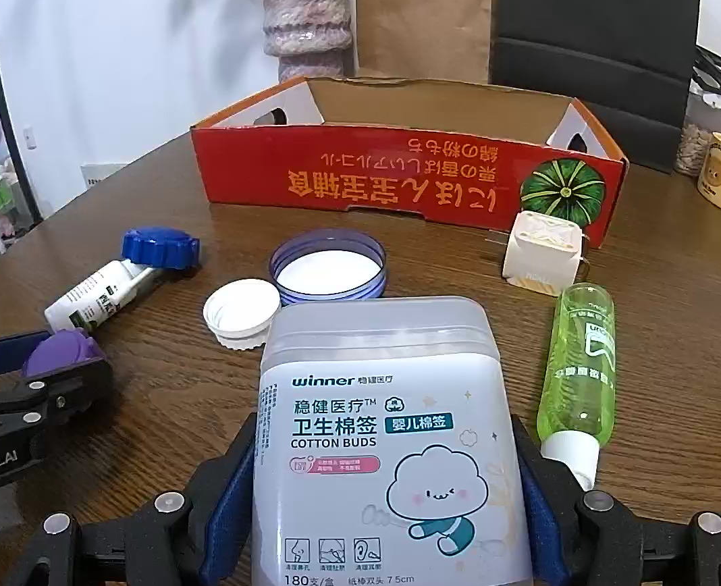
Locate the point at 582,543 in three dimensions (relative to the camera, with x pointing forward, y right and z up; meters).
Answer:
(0.060, 0.042, -0.048)

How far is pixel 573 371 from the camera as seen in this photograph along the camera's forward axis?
0.478 ft

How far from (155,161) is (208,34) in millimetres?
396

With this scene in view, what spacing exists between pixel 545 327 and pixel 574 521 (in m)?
0.156

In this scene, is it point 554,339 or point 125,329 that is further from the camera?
point 125,329

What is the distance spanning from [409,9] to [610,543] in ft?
1.994

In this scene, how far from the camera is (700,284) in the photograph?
22.9 centimetres

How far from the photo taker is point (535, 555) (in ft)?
0.223

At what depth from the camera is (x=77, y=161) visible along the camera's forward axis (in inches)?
41.32

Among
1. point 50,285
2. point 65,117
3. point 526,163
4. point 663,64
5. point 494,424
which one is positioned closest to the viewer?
point 494,424

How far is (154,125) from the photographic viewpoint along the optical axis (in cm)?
85.7

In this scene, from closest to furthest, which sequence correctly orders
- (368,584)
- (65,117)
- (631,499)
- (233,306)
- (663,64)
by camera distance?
(368,584)
(631,499)
(233,306)
(663,64)
(65,117)

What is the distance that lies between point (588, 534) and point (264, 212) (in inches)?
12.05

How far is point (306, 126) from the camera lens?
0.270 metres

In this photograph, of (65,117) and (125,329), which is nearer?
(125,329)

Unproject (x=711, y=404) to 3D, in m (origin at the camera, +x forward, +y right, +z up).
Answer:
(0.152, 0.182, -0.056)

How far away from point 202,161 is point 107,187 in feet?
0.661

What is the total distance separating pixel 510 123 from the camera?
0.427 meters

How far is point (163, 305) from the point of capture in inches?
9.35

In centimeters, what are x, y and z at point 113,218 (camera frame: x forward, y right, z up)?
(34.9, -24.2, 7.4)

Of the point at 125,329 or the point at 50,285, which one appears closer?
the point at 125,329

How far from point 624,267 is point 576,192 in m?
0.065

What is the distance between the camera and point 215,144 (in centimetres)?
30.2
